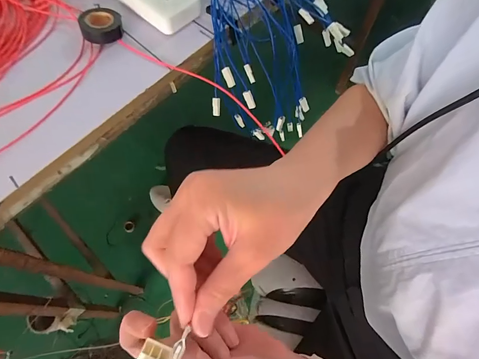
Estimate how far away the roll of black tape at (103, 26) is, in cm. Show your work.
Edges: (79, 26), (122, 26)
Physical size ≈ 6.0 cm
Apparent size = 122 − 79 = 43 px
Focal length ≈ 290 px
Depth = focal length × physical size ÷ apparent size = 290 × 6.0 ÷ 43 = 40.5 cm
